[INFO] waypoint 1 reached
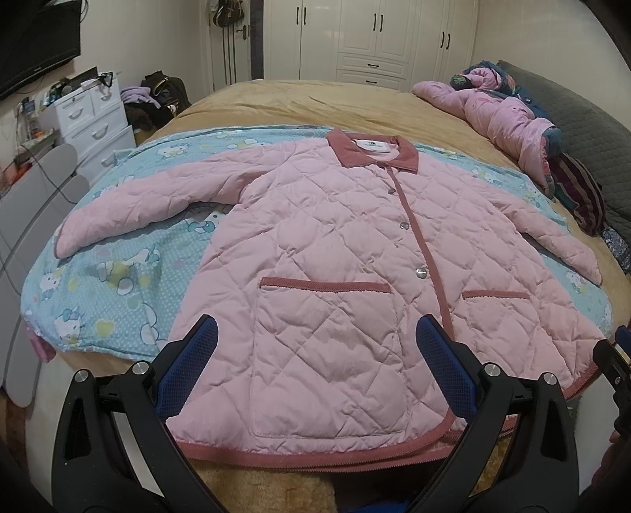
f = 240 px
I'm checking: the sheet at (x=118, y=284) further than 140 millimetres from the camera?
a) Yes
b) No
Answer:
a) Yes
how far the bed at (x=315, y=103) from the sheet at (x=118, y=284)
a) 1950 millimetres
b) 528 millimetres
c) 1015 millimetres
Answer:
c) 1015 millimetres
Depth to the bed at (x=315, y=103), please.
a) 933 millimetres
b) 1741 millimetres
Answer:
a) 933 millimetres
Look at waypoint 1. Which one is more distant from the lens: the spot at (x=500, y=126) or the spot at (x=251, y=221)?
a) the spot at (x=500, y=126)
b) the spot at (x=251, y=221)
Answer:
a) the spot at (x=500, y=126)
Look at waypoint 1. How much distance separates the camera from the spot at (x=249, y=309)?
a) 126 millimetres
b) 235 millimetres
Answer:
b) 235 millimetres
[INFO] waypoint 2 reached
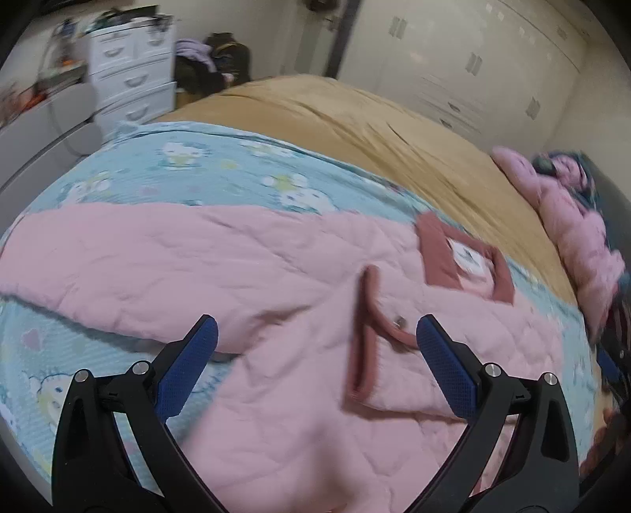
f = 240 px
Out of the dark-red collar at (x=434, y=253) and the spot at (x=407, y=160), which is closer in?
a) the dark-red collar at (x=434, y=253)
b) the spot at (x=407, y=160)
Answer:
a) the dark-red collar at (x=434, y=253)
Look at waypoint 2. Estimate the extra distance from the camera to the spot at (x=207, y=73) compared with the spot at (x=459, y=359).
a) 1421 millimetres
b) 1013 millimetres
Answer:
b) 1013 millimetres
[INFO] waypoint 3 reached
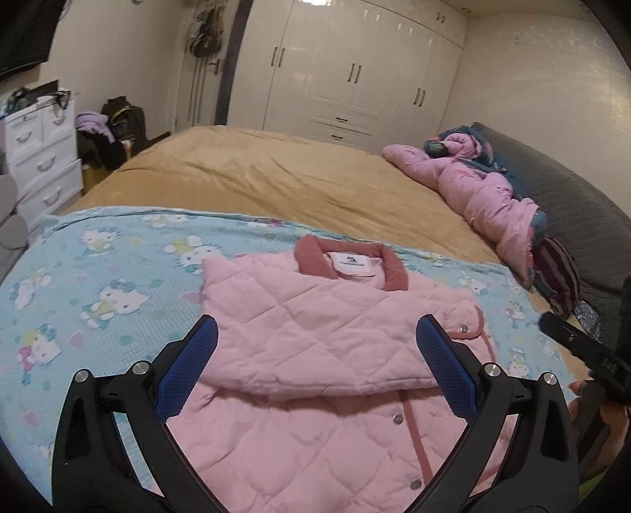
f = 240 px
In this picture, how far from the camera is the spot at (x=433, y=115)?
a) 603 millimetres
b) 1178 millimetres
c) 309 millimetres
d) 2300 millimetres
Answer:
d) 2300 millimetres
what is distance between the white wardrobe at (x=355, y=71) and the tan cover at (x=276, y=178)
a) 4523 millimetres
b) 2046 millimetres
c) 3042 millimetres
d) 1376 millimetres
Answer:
b) 2046 millimetres
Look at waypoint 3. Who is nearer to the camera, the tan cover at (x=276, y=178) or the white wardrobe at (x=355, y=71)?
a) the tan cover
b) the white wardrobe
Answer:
a) the tan cover
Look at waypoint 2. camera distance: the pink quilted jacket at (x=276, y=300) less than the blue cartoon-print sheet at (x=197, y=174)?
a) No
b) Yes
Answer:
b) Yes
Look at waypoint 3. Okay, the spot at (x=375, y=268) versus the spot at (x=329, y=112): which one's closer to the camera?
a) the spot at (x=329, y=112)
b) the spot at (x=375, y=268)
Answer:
b) the spot at (x=375, y=268)
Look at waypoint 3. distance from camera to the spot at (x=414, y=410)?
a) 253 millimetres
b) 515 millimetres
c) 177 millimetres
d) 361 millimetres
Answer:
a) 253 millimetres
